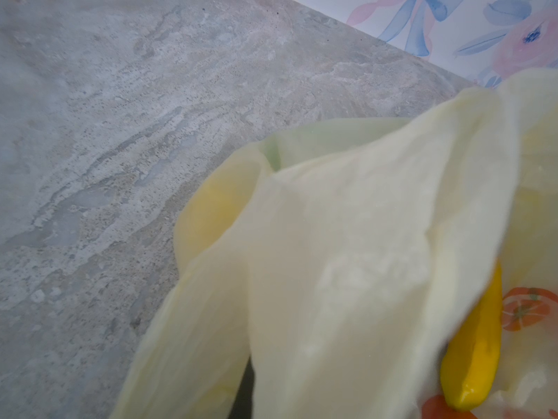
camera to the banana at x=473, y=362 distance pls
about 17.0 cm
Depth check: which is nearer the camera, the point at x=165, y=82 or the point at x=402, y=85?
the point at x=165, y=82
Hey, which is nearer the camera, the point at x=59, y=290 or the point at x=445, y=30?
the point at x=59, y=290
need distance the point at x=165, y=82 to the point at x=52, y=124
about 9.1 cm
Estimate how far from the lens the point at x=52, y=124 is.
about 15.9 cm
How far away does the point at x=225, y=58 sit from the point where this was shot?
about 25.4 cm
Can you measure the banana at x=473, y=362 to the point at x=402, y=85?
about 35.7 cm
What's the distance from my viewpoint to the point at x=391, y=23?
about 43.1 cm
